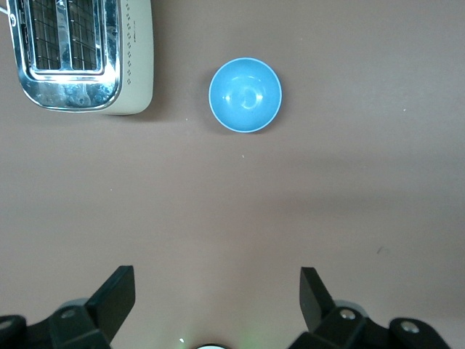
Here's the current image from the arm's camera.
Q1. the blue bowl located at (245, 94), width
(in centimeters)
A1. Roughly 13.6 cm.

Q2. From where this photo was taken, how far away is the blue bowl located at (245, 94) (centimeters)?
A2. Roughly 56.0 cm.

